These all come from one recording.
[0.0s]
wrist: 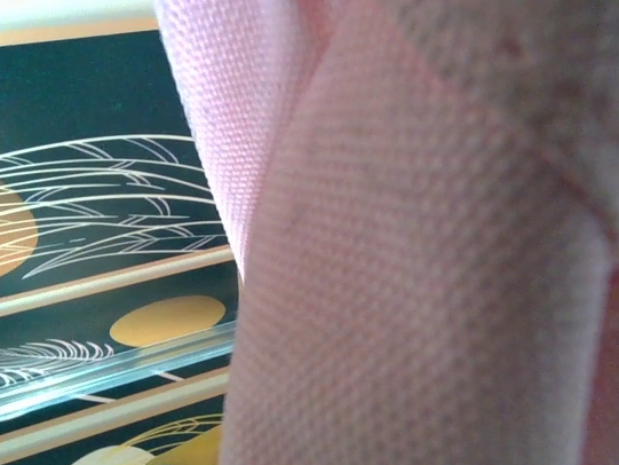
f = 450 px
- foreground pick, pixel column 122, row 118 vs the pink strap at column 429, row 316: the pink strap at column 429, row 316
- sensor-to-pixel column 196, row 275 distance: 24.8 inches
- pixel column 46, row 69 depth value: 12.8 inches
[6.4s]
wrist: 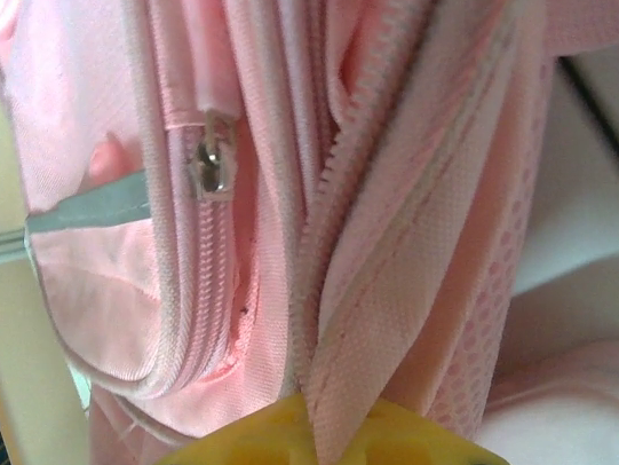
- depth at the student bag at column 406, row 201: 2.8 inches
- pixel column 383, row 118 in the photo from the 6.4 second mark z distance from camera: 3.2 inches
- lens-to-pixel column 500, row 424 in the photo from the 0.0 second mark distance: 2.0 inches
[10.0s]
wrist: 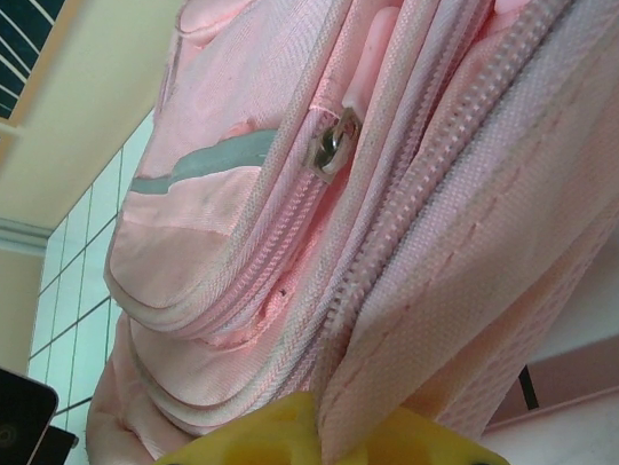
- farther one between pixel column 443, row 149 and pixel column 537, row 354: pixel column 537, row 354
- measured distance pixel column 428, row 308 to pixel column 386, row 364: 0.4 inches
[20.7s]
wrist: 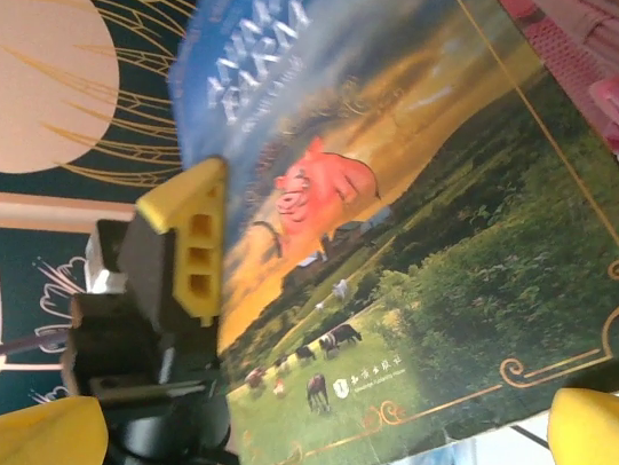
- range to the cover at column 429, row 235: 4.5 inches
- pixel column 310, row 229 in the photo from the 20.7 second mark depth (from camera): 5.7 inches
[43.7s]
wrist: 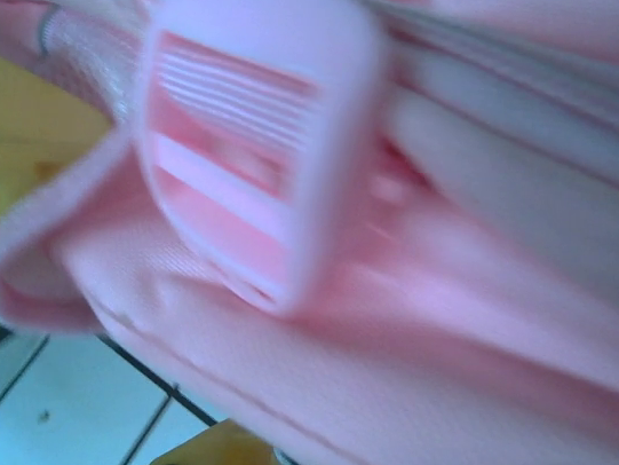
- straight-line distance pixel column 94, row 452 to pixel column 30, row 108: 7.6 inches
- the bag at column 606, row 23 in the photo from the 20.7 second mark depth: 6.4 inches
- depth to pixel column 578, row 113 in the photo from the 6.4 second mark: 4.1 inches
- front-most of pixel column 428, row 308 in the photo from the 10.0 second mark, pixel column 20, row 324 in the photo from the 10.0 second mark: pixel column 428, row 308 in the photo from the 10.0 second mark
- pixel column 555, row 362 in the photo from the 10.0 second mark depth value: 6.0 inches
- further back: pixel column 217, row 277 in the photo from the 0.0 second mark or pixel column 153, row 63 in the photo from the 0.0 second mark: pixel column 217, row 277 in the photo from the 0.0 second mark
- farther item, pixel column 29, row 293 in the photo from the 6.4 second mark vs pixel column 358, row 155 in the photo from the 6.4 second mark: pixel column 29, row 293 in the photo from the 6.4 second mark
